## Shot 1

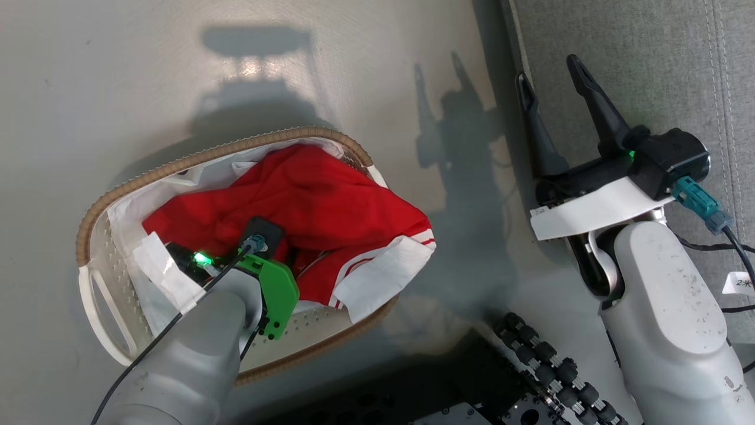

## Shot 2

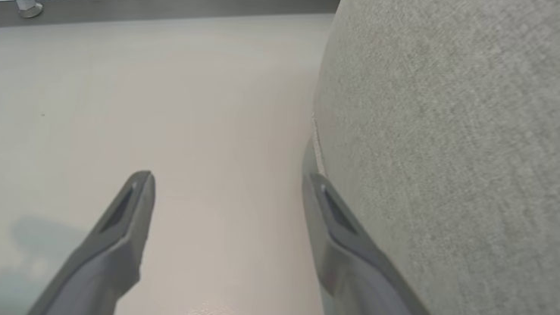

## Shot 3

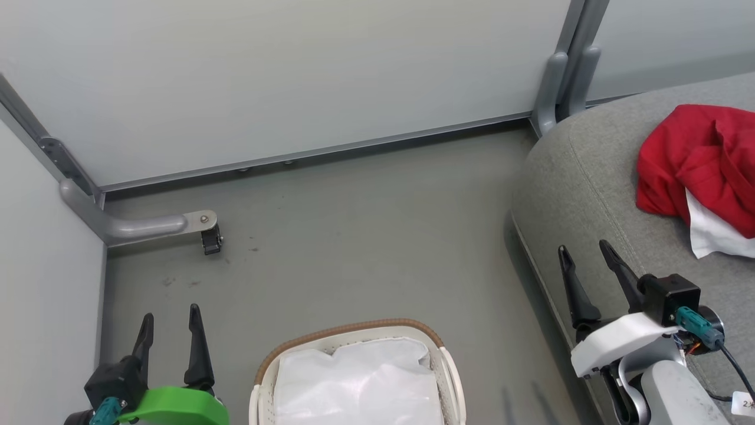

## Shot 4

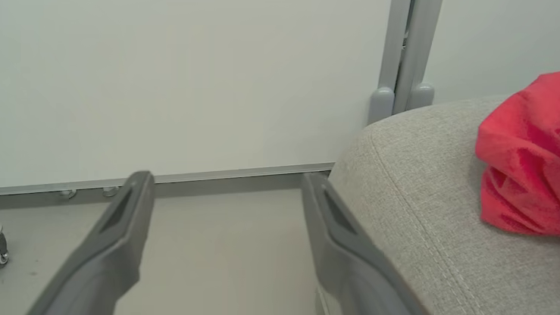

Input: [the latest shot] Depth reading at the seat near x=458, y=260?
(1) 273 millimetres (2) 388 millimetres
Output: 1
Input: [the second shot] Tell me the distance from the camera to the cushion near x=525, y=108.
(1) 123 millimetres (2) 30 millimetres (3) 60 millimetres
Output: 1
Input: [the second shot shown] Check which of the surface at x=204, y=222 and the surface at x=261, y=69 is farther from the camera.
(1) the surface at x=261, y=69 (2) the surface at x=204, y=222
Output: 1
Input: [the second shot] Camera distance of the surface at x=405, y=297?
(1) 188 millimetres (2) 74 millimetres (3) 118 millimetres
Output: 2
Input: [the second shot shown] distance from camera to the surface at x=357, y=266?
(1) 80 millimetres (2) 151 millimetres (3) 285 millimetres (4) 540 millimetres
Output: 1
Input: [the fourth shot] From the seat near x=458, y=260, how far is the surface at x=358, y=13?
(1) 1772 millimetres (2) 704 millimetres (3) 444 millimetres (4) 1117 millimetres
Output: 3
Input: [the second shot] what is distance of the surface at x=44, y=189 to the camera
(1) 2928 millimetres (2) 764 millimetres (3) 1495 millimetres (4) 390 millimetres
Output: 4
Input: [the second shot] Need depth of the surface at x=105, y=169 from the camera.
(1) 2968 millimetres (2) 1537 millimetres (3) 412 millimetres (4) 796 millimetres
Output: 3
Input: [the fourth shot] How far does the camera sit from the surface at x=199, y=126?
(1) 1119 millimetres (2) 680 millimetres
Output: 2
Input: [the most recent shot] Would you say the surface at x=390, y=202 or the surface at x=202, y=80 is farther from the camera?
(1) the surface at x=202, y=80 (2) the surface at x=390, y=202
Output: 1
